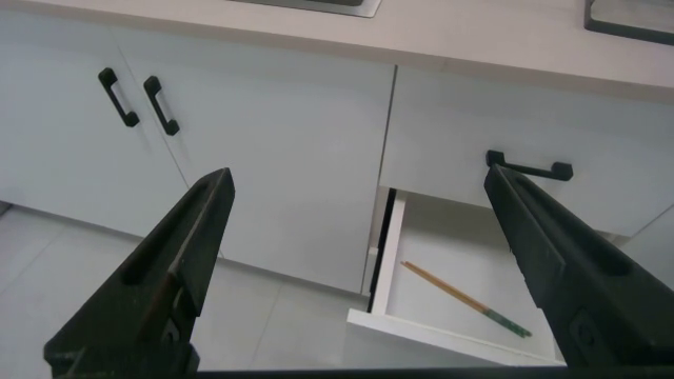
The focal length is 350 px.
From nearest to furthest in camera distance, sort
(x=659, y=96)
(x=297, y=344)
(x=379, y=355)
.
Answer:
(x=659, y=96)
(x=379, y=355)
(x=297, y=344)

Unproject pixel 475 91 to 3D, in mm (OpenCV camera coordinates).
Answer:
(148, -107, 350)

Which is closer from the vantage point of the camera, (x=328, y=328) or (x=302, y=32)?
(x=302, y=32)

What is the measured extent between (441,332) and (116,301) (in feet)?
1.373

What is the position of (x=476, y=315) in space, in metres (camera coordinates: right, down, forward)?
(0.248, 0.210, 0.579)

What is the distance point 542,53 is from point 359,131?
0.209 m

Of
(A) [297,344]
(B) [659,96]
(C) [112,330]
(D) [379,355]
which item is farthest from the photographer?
(A) [297,344]

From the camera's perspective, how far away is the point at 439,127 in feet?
1.307

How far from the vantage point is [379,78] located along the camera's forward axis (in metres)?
0.366

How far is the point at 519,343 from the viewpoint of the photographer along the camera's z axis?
1.808 ft

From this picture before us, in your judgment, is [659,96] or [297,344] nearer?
[659,96]

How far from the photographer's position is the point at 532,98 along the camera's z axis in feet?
1.123

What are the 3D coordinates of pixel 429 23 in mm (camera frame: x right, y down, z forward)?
(99, -175, 346)

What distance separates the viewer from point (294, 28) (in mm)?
351

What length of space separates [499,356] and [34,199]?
1.106 m

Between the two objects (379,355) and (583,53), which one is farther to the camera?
(379,355)

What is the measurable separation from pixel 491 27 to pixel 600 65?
10.7 centimetres

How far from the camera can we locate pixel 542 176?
0.395 meters

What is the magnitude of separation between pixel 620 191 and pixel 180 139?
61.2 centimetres

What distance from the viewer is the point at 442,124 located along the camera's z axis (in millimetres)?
394

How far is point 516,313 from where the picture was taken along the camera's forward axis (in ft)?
1.908

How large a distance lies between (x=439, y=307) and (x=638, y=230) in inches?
11.95

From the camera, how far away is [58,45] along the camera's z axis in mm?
453
